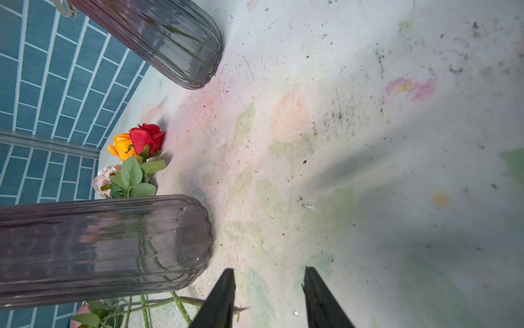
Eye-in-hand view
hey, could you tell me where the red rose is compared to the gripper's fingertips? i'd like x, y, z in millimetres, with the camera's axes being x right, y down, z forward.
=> (-214, -111, 235)
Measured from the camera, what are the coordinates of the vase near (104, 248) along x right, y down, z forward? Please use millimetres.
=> (-145, 65, 165)
